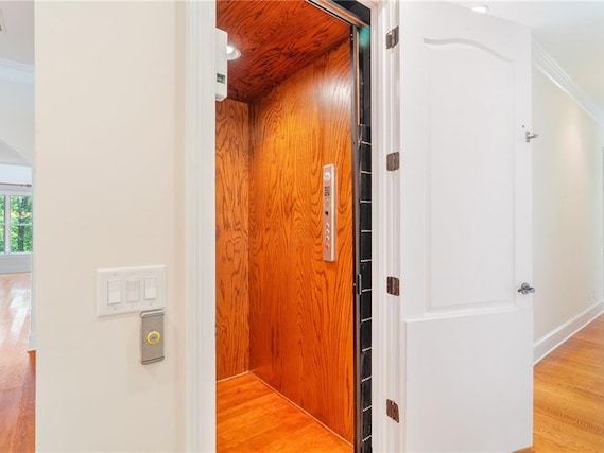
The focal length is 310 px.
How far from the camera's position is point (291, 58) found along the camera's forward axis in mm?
2110

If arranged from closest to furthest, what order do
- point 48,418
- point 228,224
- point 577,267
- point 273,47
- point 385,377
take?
point 48,418 → point 385,377 → point 273,47 → point 228,224 → point 577,267

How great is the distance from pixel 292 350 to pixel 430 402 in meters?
1.12

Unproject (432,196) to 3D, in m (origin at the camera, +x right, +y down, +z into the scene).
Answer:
(0.62, -0.14, 1.47)

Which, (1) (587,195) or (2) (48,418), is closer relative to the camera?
(2) (48,418)

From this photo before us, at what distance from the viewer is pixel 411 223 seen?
143cm

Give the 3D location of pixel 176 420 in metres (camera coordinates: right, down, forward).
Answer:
(-0.36, 0.55, 0.88)

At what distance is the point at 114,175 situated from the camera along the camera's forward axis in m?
0.81

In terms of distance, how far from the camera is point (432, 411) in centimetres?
146

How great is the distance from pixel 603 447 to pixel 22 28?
473 centimetres

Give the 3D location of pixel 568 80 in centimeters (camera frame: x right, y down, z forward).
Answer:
(270, -149, 313)

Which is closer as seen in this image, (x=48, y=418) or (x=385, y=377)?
(x=48, y=418)

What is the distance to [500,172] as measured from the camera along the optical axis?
1.65 m

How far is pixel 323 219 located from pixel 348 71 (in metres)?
0.91

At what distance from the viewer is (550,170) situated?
2.94 metres

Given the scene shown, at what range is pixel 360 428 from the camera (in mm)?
1686

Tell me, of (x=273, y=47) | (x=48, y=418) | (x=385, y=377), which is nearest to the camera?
(x=48, y=418)

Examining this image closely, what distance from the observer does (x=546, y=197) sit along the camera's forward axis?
9.44 feet

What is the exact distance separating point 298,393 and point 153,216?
76.0 inches

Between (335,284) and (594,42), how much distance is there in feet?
9.49

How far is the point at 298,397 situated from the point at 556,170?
3.21m

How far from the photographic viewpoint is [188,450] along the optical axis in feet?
2.85
